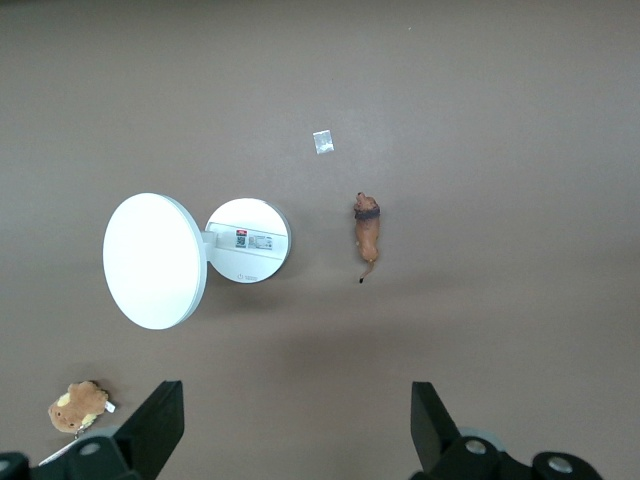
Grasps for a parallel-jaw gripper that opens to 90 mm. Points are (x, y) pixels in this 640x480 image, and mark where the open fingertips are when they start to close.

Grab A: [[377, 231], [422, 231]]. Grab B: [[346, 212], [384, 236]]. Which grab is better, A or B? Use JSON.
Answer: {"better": "B", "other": "finger_hits_object"}

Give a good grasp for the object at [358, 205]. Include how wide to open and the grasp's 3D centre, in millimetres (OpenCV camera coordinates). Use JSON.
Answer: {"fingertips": [[348, 227], [385, 227]], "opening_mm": 51, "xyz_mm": [60, -24, 530]}

